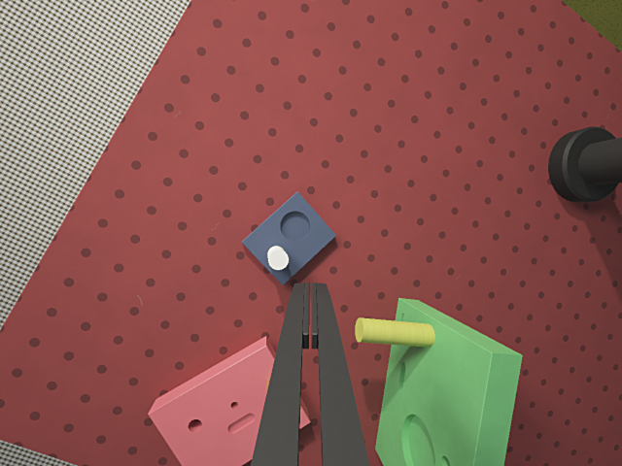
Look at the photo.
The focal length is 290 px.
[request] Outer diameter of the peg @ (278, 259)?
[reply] 18 millimeters
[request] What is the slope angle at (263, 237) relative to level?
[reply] 0°
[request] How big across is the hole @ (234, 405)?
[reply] 7 millimeters
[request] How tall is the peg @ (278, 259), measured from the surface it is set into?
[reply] 36 millimeters
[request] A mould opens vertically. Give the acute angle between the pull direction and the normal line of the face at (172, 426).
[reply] 0°
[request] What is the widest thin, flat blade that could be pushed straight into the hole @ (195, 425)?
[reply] 13 millimeters
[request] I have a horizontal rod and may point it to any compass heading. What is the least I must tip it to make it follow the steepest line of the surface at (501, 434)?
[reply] 0°
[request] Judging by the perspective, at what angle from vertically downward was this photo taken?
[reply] 10°
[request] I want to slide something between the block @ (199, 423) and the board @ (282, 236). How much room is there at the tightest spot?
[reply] 59 millimeters
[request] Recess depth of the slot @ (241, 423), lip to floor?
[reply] 3 millimeters
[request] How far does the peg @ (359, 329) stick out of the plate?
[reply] 68 millimeters
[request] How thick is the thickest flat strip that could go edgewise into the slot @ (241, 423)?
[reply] 11 millimeters
